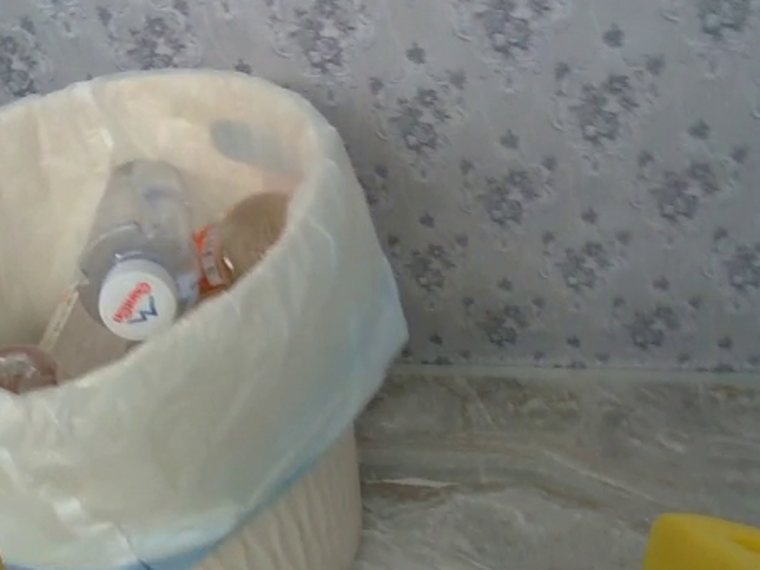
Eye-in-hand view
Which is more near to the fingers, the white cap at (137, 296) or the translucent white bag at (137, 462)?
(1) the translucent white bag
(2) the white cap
1
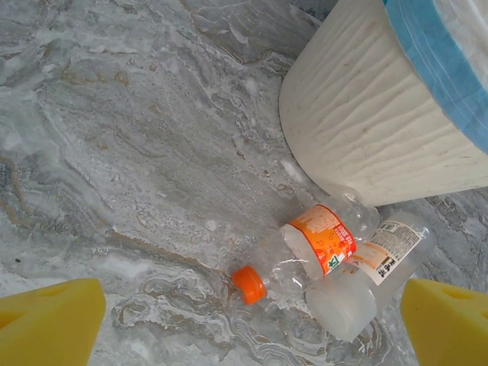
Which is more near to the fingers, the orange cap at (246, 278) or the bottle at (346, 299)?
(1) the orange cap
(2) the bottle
1
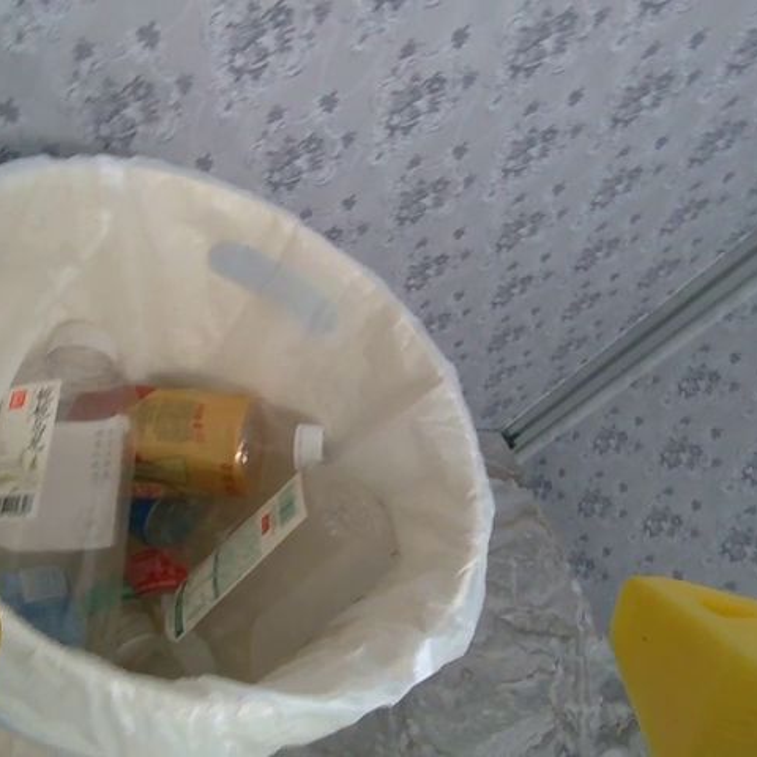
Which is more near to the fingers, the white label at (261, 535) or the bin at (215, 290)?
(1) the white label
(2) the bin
1
